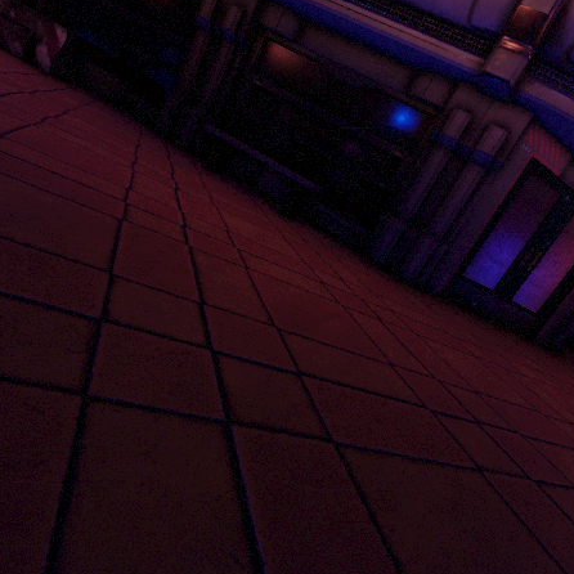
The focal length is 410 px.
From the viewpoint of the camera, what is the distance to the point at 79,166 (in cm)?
336

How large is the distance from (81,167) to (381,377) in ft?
9.16

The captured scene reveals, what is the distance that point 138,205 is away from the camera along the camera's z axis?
3.18 m

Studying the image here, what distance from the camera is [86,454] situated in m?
0.99

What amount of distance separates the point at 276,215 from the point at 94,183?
134 inches

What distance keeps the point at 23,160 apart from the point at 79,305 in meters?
1.82

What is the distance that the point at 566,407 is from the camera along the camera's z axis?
13.6ft

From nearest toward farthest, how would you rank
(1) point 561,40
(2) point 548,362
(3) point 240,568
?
(3) point 240,568 < (1) point 561,40 < (2) point 548,362

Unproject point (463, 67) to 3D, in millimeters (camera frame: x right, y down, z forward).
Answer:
(2466, -3024, 5887)

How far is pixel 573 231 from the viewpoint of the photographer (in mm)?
7451

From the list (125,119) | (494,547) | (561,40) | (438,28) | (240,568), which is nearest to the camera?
(240,568)

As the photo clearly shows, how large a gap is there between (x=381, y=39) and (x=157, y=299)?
20.5 feet

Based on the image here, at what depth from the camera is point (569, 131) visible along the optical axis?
5.87m

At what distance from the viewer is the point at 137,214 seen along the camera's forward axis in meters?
2.96

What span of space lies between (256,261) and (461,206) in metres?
4.39

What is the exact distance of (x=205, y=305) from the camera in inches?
83.2

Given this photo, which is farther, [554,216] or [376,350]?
[554,216]

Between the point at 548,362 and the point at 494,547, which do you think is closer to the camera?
the point at 494,547

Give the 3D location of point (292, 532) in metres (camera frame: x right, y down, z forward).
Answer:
(0.02, 0.66, 1.06)

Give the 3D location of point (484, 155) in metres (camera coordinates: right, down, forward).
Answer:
(2.91, -1.92, 6.13)

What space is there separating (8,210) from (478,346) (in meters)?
4.61

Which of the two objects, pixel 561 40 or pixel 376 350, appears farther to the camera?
pixel 561 40

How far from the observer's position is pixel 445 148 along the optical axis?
6.46 metres
